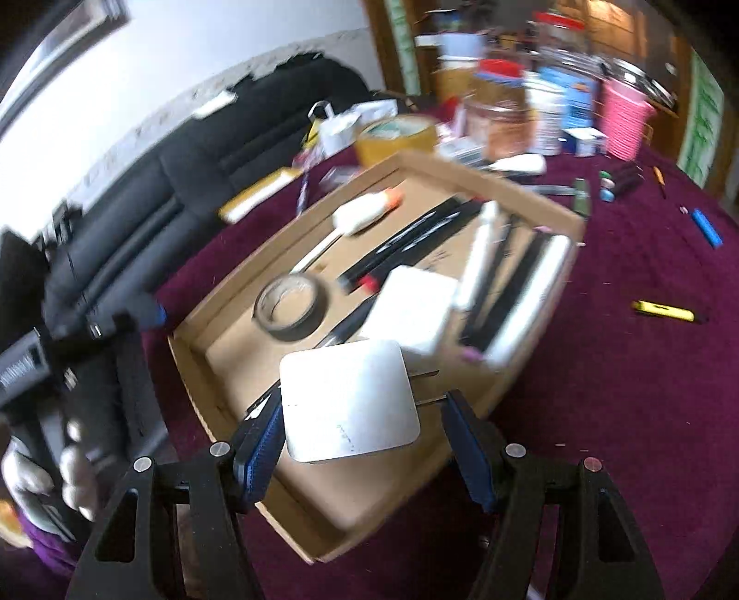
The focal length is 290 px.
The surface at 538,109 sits 23.2 cm from the camera.
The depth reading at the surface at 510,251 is 21.1 cm.
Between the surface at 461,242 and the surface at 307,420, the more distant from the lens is the surface at 461,242.
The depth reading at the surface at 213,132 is 79.5 cm.
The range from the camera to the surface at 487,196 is 23.6 cm.
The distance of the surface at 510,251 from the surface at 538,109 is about 22.9 cm.
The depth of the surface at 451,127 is 32.9 cm.
